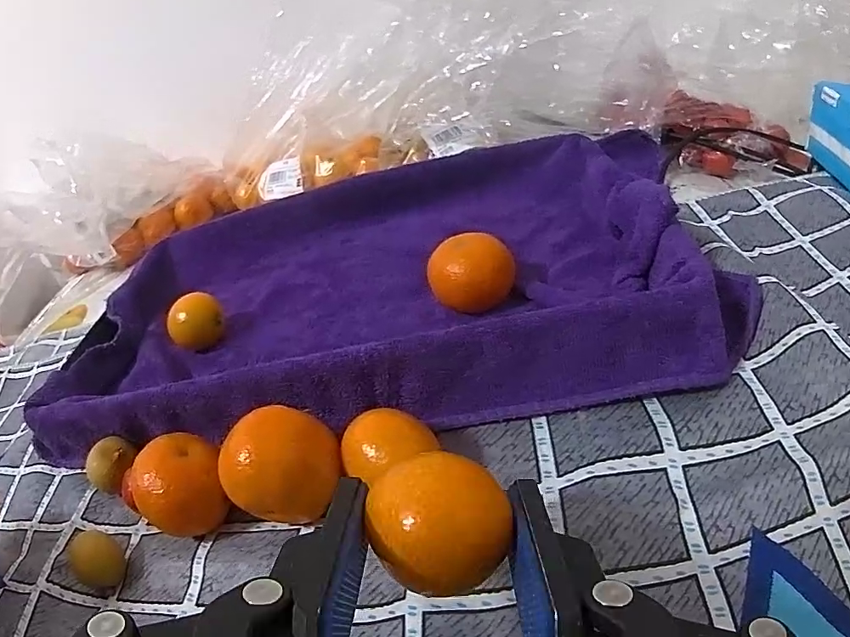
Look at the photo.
(1) Sweeping your eyes across from the left edge, would the purple towel near (619,309) be seen before or after the midpoint?
Solution: after
(2) Suppose the picture is rotated 270 degrees counterclockwise. Is the purple towel near (619,309) then in the top or bottom half?
Solution: bottom
